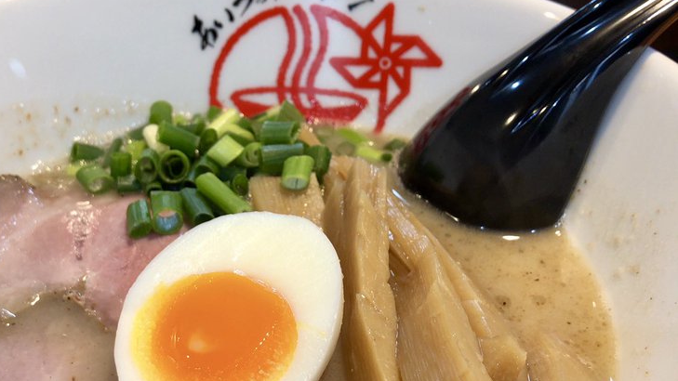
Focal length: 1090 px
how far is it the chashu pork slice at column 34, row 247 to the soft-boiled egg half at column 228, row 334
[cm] Looks like 6.0 centimetres.
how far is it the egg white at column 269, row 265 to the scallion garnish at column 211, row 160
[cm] Looks like 4.2 centimetres.
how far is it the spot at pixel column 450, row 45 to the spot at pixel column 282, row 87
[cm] Looks like 4.3 centimetres.
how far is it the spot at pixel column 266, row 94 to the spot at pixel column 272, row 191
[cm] Looks like 4.2 centimetres.
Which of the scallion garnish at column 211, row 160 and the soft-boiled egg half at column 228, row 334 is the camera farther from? That's the scallion garnish.
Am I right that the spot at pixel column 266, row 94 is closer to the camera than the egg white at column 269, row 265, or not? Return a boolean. false
